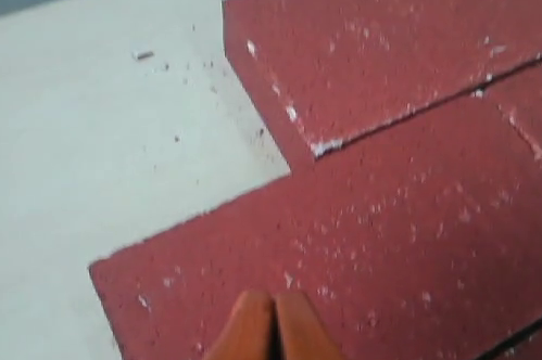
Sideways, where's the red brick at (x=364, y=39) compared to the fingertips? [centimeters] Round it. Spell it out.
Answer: six centimetres to the right
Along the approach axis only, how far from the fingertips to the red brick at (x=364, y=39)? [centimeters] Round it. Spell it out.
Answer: twenty-four centimetres
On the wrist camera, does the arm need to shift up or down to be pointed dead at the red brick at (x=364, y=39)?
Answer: up
